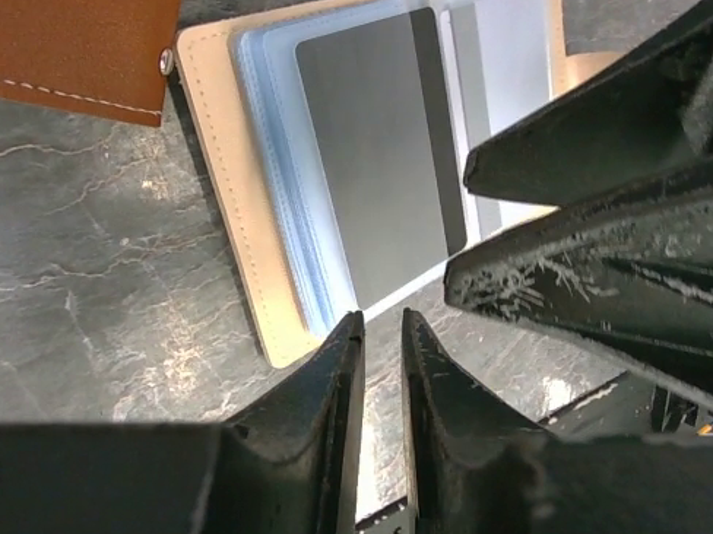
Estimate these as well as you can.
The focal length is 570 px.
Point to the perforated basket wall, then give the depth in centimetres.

I can't spot any perforated basket wall.

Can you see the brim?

no

